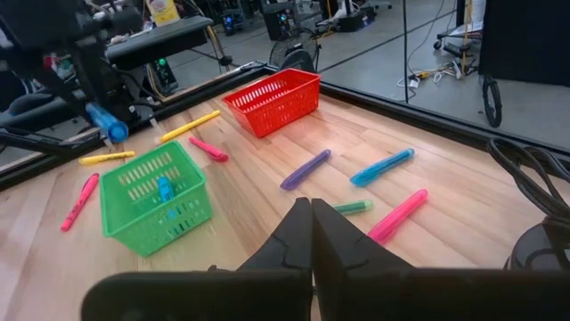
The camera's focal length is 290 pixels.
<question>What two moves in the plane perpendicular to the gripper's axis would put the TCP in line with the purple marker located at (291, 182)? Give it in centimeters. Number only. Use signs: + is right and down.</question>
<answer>[0.1, 9.2]</answer>
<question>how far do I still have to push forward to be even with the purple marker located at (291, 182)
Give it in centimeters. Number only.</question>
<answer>22.9</answer>
